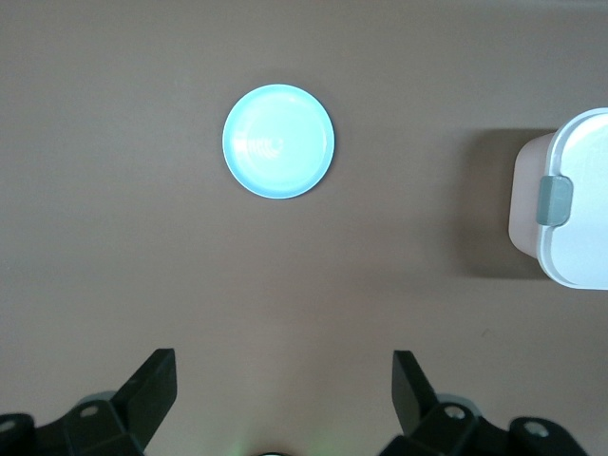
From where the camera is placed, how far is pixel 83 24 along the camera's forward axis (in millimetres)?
606

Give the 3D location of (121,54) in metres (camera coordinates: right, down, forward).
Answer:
(-0.311, -0.297, 0.611)

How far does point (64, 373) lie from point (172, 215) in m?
0.39

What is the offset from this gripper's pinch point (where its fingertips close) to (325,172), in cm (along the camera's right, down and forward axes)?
(4.2, -16.4, 46.5)

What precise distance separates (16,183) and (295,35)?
553 mm

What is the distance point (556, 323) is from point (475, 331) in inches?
5.69

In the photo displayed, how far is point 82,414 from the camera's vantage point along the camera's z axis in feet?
0.33

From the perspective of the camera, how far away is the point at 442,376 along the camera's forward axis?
0.68m

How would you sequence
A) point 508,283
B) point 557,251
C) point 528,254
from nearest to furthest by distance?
point 557,251, point 528,254, point 508,283

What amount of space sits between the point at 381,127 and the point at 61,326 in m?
0.69

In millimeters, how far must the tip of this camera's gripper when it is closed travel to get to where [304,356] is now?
547

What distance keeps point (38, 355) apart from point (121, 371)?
0.530 ft

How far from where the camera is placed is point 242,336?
2.234ft

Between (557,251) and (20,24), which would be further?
(20,24)

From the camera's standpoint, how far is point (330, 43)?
599 millimetres

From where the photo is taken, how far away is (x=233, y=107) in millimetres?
604

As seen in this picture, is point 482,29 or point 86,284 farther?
point 86,284

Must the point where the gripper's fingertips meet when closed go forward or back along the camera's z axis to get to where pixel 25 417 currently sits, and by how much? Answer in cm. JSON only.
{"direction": "back", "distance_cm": 6.5}

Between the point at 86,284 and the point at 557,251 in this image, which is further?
the point at 86,284

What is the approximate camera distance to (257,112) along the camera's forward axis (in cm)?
61.5

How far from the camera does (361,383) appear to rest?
2.259 feet

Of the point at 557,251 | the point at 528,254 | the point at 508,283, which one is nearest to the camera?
the point at 557,251

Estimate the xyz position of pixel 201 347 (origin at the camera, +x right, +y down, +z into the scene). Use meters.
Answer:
(-0.197, 0.216, 0.687)

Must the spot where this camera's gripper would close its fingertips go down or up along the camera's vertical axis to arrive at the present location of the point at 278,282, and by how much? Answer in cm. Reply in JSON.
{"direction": "down", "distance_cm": 2.9}

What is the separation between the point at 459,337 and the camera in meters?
0.67

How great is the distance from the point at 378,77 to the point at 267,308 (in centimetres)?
44.2

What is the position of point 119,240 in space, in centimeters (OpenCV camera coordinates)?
(-33.8, 1.6, 66.0)
